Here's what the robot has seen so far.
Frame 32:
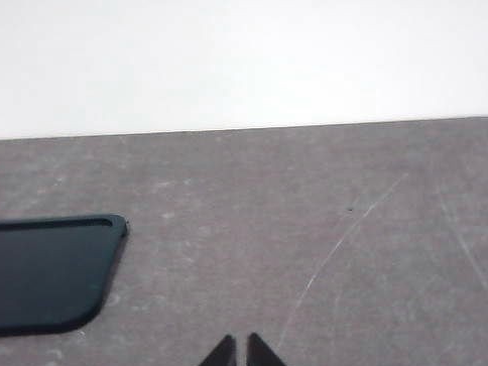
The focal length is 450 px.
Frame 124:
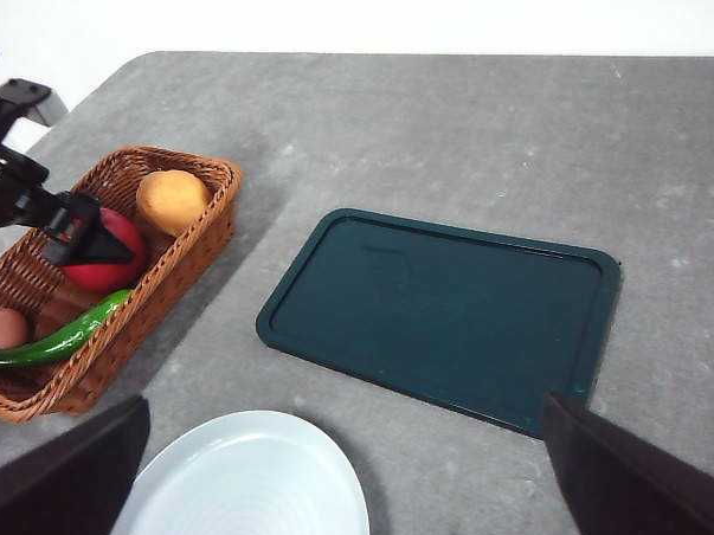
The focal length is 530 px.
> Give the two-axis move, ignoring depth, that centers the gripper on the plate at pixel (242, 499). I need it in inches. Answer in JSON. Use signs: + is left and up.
{"left_in": 2.8, "up_in": -8.0}
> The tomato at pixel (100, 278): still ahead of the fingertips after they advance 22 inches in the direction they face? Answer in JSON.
{"estimate": false}
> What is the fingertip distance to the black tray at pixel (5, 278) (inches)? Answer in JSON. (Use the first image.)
{"estimate_in": 12.3}
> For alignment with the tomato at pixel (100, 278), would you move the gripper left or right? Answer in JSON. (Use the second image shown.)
{"estimate": "left"}
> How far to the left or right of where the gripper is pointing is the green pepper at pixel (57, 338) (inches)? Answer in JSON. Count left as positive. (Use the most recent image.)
{"left_in": 9.9}
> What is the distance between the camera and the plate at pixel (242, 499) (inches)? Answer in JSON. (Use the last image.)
{"estimate_in": 14.6}
